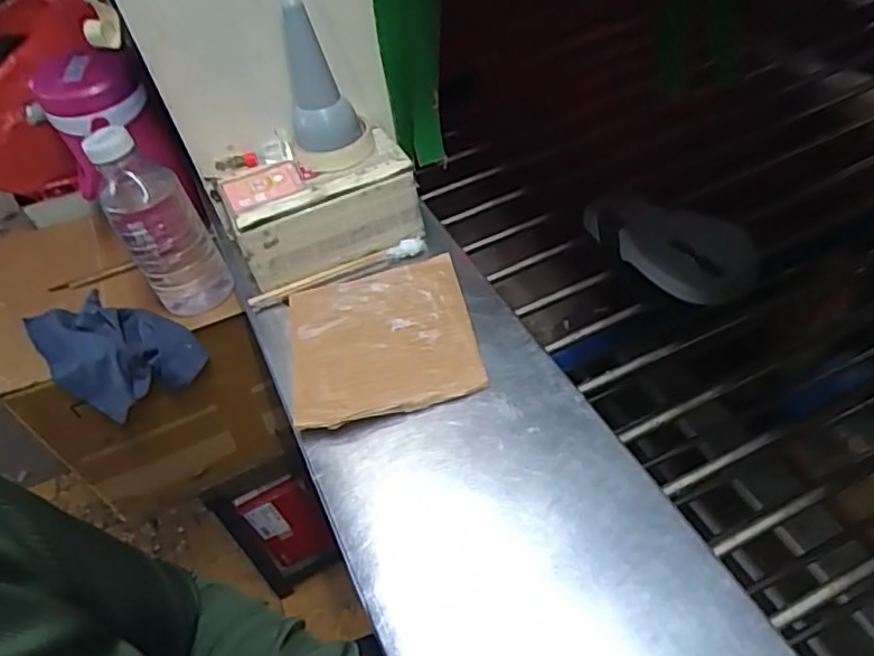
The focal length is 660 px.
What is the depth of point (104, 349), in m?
0.776
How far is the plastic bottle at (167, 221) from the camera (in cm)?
76.4
